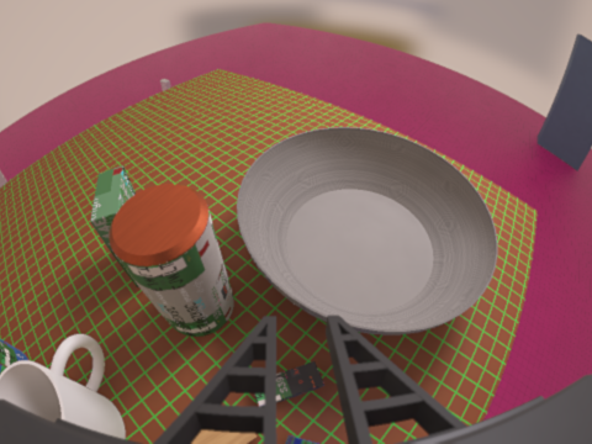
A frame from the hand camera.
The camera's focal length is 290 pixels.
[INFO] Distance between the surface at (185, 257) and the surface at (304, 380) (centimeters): 13
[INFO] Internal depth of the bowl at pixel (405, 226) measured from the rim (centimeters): 6
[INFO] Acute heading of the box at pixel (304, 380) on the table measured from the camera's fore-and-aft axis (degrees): 67
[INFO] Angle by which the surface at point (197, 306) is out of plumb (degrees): 0
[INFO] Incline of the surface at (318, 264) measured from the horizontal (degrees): 0
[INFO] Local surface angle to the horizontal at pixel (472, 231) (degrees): 60
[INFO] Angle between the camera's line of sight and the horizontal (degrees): 48
